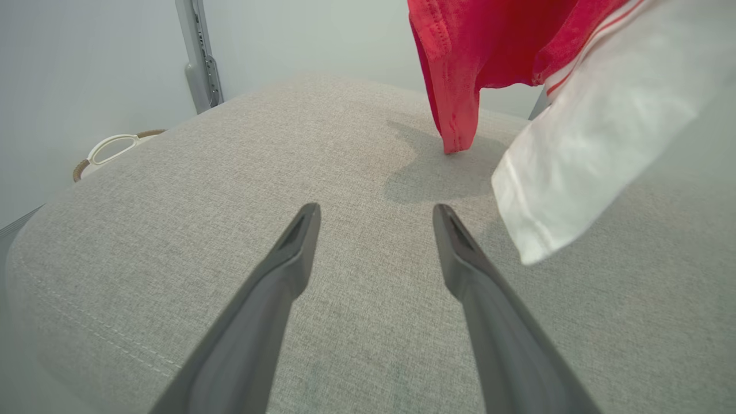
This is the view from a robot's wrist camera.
- What distance is the spot at (118,171) from the camera at (inches)?
- about 10.1 in
- What is the direct line distance between the spot at (498,130) and the spot at (650,192) (inches)?
- about 7.0 in
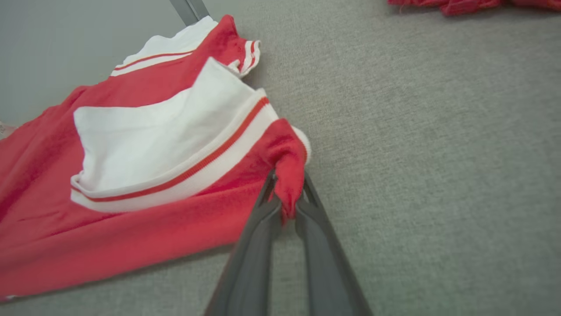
- What distance is the spot at (282,89) from the camera at (inches)?
- about 6.2 in
- What is the direct line distance between the spot at (216,235) and the spot at (282,89) (inches)?
- about 4.2 in
